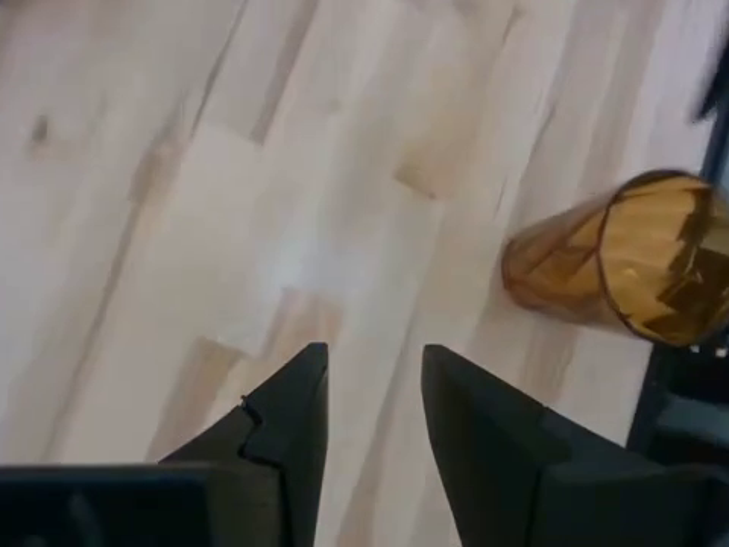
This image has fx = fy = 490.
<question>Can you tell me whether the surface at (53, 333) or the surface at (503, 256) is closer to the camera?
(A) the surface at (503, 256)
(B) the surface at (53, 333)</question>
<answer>B</answer>
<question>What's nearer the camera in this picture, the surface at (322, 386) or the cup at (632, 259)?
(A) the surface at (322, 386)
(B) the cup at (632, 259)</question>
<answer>A</answer>
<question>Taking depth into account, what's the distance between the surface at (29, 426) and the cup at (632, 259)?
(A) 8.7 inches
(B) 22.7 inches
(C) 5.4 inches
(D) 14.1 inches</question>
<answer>D</answer>
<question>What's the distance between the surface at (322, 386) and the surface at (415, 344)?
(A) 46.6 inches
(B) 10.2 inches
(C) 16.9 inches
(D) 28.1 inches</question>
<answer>B</answer>
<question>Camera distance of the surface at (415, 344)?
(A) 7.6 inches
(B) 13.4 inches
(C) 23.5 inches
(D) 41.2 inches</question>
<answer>B</answer>
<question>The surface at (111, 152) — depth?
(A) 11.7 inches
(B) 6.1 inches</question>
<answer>A</answer>
